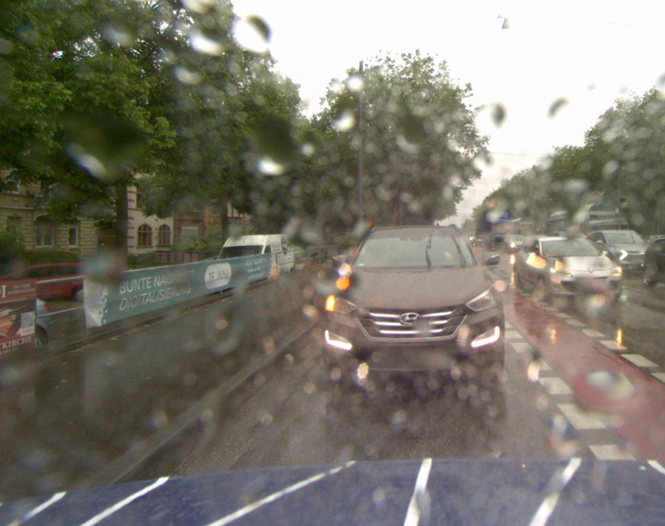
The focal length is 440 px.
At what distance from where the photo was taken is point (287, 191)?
3875 cm

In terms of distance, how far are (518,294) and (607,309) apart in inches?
123

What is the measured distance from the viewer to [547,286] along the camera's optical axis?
8792 millimetres

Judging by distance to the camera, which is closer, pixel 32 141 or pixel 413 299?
pixel 413 299

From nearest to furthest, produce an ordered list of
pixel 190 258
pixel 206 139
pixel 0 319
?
pixel 0 319 < pixel 206 139 < pixel 190 258

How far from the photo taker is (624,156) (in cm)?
4696

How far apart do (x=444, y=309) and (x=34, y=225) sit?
37.4 meters

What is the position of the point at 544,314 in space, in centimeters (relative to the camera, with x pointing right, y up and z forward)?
(431, -106, 827)

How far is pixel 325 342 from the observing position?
4.20 meters

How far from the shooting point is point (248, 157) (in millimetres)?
29819

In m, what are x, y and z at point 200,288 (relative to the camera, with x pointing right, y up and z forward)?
(-2.55, -0.49, 9.88)

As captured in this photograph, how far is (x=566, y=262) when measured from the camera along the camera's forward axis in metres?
8.61

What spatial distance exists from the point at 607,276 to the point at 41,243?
128 ft

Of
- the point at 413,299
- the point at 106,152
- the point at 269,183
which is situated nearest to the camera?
the point at 413,299

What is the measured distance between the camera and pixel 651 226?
61581 mm

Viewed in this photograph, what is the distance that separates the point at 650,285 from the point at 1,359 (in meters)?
12.9

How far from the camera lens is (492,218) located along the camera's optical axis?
41.2 metres

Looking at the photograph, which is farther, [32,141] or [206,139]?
[206,139]

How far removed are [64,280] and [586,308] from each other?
60.3 ft

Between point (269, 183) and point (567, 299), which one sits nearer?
point (567, 299)

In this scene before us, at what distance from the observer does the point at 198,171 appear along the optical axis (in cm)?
2109

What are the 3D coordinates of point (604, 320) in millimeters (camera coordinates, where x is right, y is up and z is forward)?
(5300, -1138, 7722)

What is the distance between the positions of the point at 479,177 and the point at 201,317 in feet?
141
